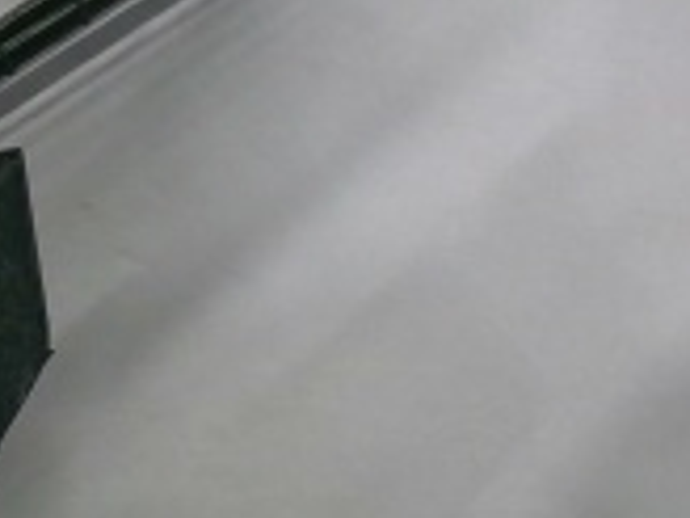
Between point [305, 494] and point [679, 61], the one that comes first in depth is point [305, 494].
Along the camera's viewing axis, point [384, 162] is 132 mm out.
The depth of point [61, 183] is 126 mm.
Looking at point [666, 35] and point [292, 469], the one further back is point [666, 35].
